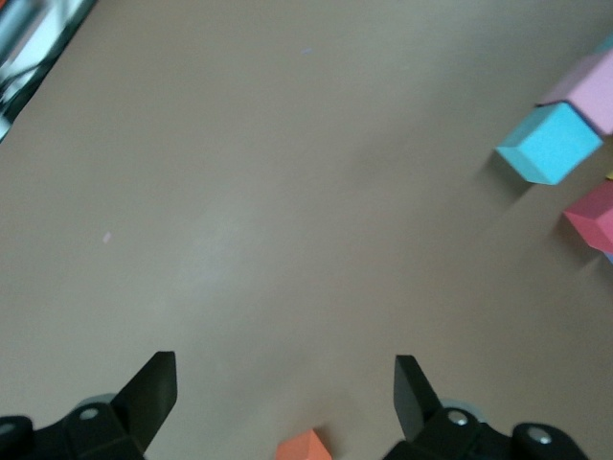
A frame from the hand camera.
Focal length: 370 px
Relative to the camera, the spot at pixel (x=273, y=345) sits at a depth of 52.1 centimetres.
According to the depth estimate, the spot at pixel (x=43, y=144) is 48.0 centimetres from the camera.
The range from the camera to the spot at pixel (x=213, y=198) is 47.9 centimetres.
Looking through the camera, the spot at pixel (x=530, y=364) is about 49.8 centimetres away.
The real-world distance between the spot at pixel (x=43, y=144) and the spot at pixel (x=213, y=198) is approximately 23.4 centimetres.
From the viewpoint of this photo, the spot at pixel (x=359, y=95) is 43.7 centimetres away.
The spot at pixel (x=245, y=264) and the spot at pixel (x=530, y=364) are 40.7 centimetres apart.
